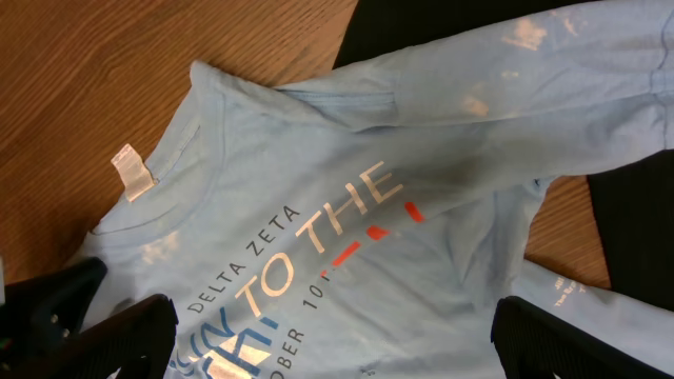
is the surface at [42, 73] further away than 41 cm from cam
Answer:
No.
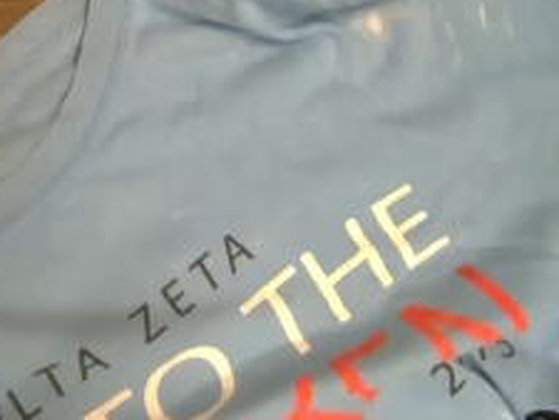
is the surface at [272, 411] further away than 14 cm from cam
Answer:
Yes.
